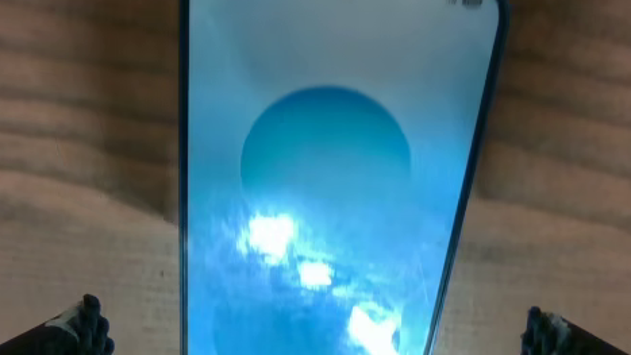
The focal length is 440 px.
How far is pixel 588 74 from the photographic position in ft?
0.374

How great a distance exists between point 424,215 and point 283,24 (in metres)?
0.060

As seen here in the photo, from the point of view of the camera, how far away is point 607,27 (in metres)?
0.110

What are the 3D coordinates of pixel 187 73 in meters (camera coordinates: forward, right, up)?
(0.105, -0.031, 0.025)

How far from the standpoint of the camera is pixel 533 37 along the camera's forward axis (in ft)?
0.365

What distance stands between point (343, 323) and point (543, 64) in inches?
3.52

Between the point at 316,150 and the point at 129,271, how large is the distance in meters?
0.071

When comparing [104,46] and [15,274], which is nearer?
[104,46]

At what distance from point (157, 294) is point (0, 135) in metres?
0.063

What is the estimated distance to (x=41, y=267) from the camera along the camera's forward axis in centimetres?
13.3

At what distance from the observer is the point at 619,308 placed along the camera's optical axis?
13.7 cm

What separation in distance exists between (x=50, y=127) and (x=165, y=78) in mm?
35

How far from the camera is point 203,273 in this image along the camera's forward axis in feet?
0.404

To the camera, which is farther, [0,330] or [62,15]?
[0,330]

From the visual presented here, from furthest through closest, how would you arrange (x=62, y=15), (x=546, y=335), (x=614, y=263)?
1. (x=614, y=263)
2. (x=62, y=15)
3. (x=546, y=335)

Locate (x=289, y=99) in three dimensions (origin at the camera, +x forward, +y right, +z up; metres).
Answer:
(0.106, -0.006, 0.019)

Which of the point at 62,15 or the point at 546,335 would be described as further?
the point at 62,15

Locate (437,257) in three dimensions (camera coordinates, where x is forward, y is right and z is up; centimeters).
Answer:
(12.1, 3.3, -2.2)

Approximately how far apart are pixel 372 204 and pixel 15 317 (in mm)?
119

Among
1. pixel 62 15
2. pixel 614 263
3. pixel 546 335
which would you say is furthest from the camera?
pixel 614 263

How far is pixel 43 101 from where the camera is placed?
0.382ft

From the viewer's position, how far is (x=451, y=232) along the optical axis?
0.118 metres

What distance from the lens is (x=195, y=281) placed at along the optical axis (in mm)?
124
